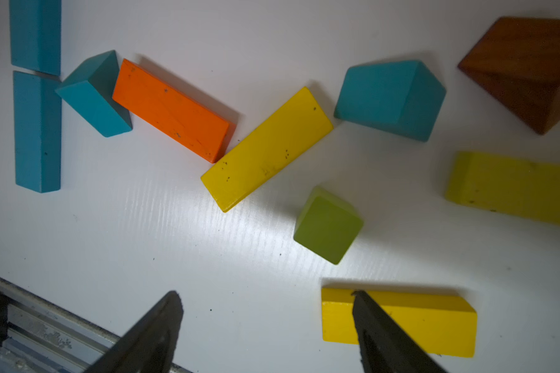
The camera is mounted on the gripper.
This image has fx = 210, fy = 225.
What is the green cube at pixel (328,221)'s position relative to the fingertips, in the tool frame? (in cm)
3.8 to the right, 1.4 up, 4.0 forward
